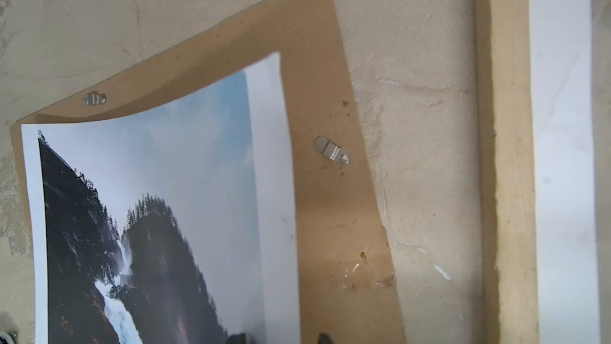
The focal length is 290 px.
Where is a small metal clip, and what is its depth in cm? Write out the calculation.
Location: (324, 145)
Endpoints: (315, 141), (349, 161)
Size in the image = √((349 − 315)² + (161 − 141)²) = 39 px
True size ≈ 2.3 cm
Distance from the camera = focal length × true size / size in the image = 290 × 2.3 / 39 = 17.1 cm
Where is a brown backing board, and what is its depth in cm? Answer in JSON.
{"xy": [350, 308], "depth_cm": 16.8}
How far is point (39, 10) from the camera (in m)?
0.26
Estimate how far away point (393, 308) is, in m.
0.16
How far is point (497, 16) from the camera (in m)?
0.13
